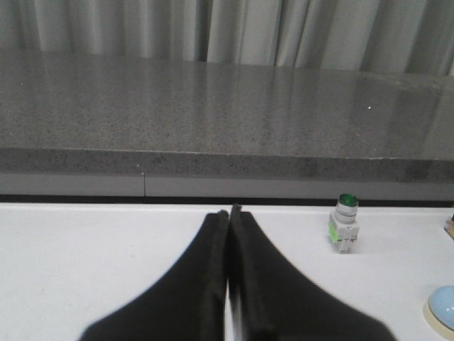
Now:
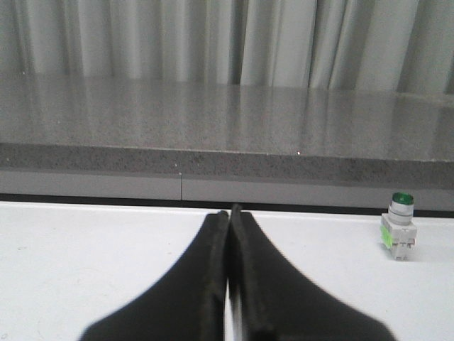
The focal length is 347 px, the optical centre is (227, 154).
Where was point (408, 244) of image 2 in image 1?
[351, 240]
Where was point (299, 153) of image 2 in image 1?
[257, 153]
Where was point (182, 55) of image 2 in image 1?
[146, 30]
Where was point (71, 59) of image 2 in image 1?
[26, 32]
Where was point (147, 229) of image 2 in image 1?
[110, 230]
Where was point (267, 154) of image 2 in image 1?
[227, 154]
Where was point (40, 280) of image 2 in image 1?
[6, 290]
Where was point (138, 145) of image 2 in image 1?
[99, 146]
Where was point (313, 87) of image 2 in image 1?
[279, 65]
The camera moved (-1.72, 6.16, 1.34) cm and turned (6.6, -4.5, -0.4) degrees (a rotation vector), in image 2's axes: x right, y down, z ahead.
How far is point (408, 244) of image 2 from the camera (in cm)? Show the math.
Match in image 1: (351, 240)
Lens distortion: small
Without the rotation = (351, 240) rotated by (-6.6, 4.5, 0.4) degrees = (387, 289)
Shift in y = 289 - 244 = 45 px
Pixels from centre = 289 - 154 = 135 px
Depth = (focal length * move down - pixels from centre * move ahead) / shift = (347 * 6.16 - 135 * 1.34) / 45 = (2137.52 - 180.9) / 45 = 1956.62 / 45 = 43.5 cm
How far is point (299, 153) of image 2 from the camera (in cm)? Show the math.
Match in image 1: (257, 153)
Lens distortion: small
Without the rotation = (257, 153) rotated by (-6.6, 4.5, 0.4) degrees = (285, 194)
Shift in y = 194 - 153 = 41 px
Pixels from centre = 194 - 154 = 40 px
Depth = (focal length * move down - pixels from centre * move ahead) / shift = (347 * 6.16 - 40 * 1.34) / 41 = (2137.52 - 53.6) / 41 = 2083.92 / 41 = 50.8 cm
